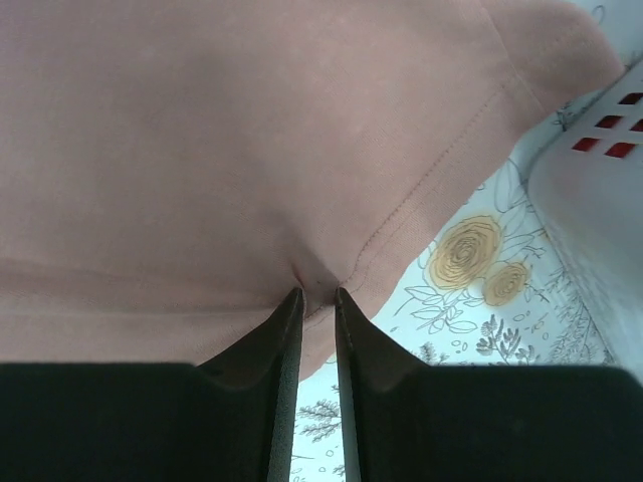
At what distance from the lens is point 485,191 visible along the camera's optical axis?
16.1 centimetres

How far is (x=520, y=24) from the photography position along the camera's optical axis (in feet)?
0.419

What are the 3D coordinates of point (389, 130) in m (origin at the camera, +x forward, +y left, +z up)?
(0.132, -0.023, 0.039)

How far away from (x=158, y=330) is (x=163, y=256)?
31 mm

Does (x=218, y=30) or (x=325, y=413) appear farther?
(x=325, y=413)

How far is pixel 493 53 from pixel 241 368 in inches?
4.97

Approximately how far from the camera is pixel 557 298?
22.6cm

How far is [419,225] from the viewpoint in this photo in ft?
0.515

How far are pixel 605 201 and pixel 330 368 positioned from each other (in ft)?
0.416

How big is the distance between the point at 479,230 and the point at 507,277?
4.2 cm

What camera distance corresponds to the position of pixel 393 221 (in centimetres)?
15.1

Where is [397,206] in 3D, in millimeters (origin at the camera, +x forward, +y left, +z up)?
(149, -28, 15)

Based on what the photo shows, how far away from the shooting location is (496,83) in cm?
13.7

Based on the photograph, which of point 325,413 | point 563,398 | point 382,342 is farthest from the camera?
point 325,413

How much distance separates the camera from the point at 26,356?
0.125 m

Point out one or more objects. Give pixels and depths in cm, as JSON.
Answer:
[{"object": "stitched hem", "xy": [419, 192], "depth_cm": 14.9}, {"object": "table", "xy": [472, 270], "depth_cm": 18.4}]

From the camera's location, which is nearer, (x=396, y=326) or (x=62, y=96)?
(x=62, y=96)

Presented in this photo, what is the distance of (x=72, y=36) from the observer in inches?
3.48
